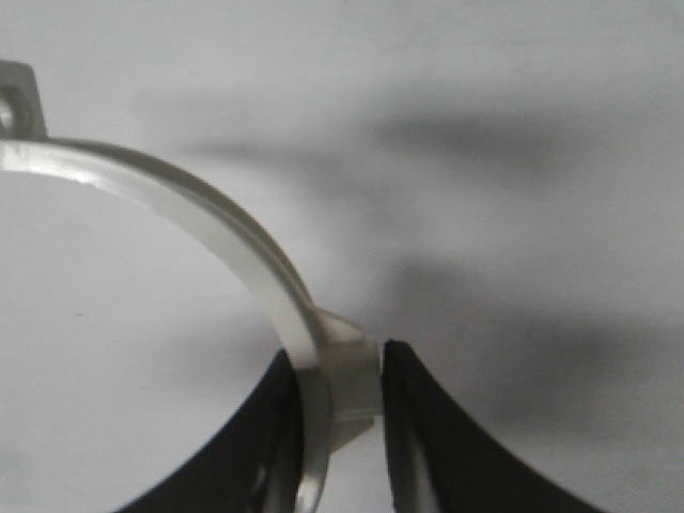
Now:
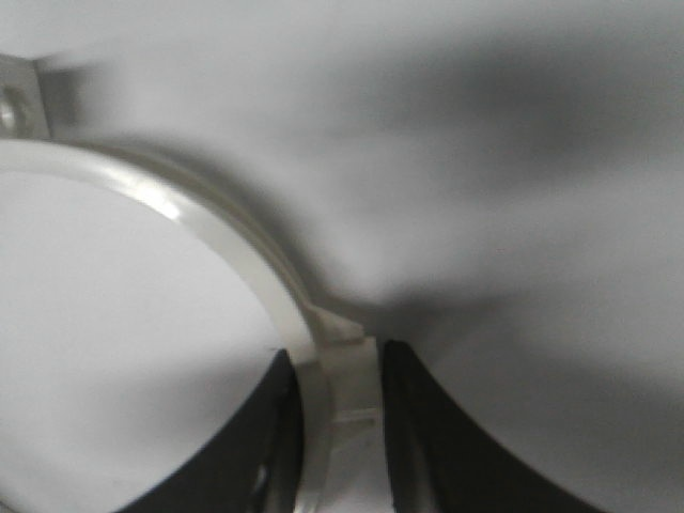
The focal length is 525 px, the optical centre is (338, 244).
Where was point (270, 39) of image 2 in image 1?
[92, 114]
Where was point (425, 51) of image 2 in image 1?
[194, 137]
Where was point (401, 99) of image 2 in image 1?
[176, 165]
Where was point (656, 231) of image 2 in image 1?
[330, 268]
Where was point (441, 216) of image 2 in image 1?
[198, 243]
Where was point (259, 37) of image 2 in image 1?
[84, 112]
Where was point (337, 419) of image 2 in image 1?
moved
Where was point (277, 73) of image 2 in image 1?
[95, 136]
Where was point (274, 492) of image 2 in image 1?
on the gripper
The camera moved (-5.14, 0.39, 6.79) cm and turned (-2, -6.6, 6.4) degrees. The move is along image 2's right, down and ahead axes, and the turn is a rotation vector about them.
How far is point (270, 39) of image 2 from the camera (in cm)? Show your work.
In image 1: (92, 114)
Lens distortion: small
With the camera's turn undone = (92, 114) rotated by (2, 6.6, -6.4) degrees = (147, 125)
Parallax in x = 147 - 270 = -123 px
Pixels from centre = 147 - 338 = -191 px
Depth = (focal length × move right - pixels from centre × move ahead) / parallax = (525 × (-5.14) - (-191) × 6.79) / (-123) = (-2698.5 - (-1296.89)) / (-123) = -1401.61 / (-123) = 11.4 cm
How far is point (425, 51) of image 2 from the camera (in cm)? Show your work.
In image 1: (194, 137)
Lens distortion: small
With the camera's turn undone = (194, 137) rotated by (2, 6.6, -6.4) degrees = (245, 134)
Parallax in x = 245 - 425 = -180 px
Pixels from centre = 245 - 338 = -93 px
Depth = (focal length × move right - pixels from centre × move ahead) / parallax = (525 × (-5.14) - (-93) × 6.79) / (-180) = (-2698.5 - (-631.47)) / (-180) = -2067.03 / (-180) = 11.5 cm
